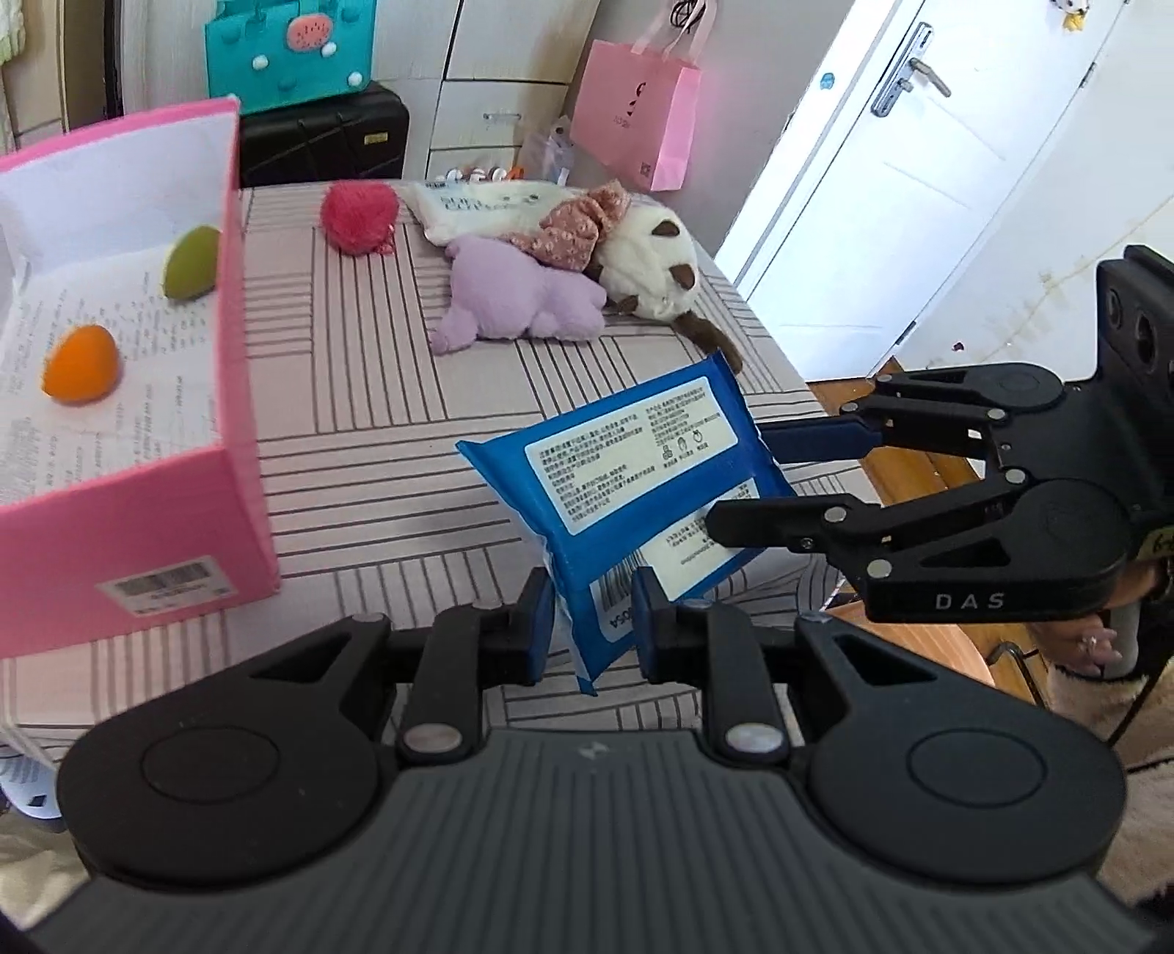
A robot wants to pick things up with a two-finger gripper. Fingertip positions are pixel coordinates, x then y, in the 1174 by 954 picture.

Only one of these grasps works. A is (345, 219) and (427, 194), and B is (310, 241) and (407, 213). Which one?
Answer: B

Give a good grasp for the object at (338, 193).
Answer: [[305, 229], [409, 229]]

